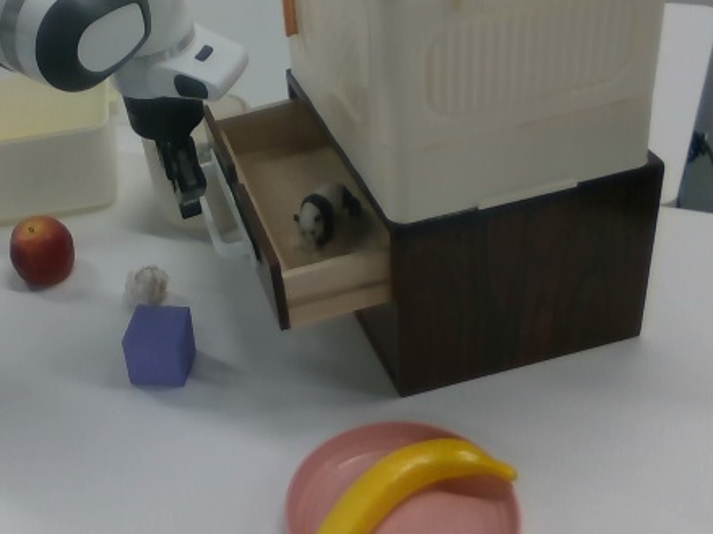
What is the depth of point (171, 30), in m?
0.860
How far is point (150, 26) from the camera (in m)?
0.844
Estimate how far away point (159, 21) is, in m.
0.849
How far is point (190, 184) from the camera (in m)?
0.942
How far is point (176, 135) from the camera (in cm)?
93.1
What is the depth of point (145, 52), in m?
0.863
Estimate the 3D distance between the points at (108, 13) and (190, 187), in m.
0.223
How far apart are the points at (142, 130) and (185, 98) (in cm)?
5.5
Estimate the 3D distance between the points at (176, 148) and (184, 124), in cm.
2.7
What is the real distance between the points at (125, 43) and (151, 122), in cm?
13.0
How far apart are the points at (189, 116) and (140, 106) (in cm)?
4.8
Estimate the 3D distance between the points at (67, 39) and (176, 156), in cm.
20.9
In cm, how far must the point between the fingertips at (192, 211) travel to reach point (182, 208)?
2.0
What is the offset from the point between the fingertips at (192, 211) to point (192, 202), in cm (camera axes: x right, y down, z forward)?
0.1, -1.0, -2.8
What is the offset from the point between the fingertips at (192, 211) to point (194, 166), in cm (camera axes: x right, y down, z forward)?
0.3, -4.6, -5.7
